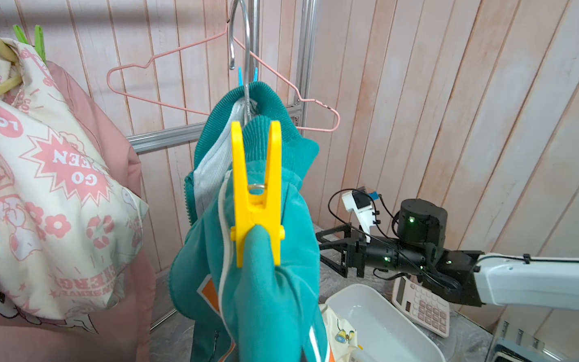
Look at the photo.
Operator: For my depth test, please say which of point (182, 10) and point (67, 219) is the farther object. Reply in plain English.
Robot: Between point (182, 10) and point (67, 219), the greater distance from the camera belongs to point (182, 10).
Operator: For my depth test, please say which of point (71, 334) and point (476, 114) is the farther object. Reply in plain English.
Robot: Between point (71, 334) and point (476, 114), the greater distance from the camera belongs to point (476, 114).
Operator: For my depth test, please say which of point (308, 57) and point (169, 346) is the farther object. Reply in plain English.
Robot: Between point (308, 57) and point (169, 346), the greater distance from the camera belongs to point (308, 57).
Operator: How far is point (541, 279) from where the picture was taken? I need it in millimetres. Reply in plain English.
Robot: The distance from the camera to point (541, 279) is 384 millimeters.
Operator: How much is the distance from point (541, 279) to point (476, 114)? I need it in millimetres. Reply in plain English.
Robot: Between point (541, 279) and point (476, 114), the distance is 414 millimeters.
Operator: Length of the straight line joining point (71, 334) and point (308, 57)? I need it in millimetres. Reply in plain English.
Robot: The vector from point (71, 334) to point (308, 57) has a length of 886 millimeters.
